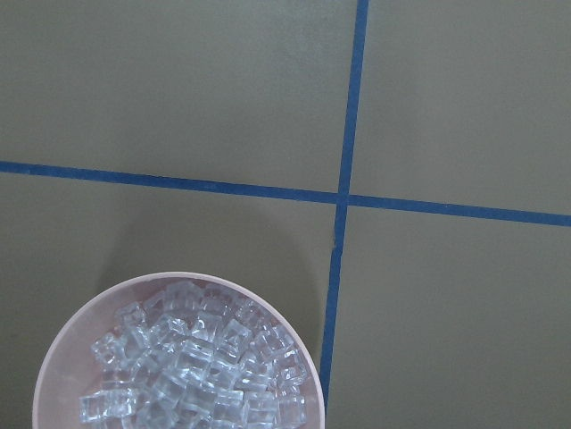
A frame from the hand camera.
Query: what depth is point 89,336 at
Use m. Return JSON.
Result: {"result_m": 0.317}
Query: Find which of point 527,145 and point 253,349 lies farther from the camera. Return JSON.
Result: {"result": "point 527,145"}
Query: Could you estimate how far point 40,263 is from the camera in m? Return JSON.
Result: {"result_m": 0.382}
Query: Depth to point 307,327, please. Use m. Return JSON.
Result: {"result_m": 0.378}
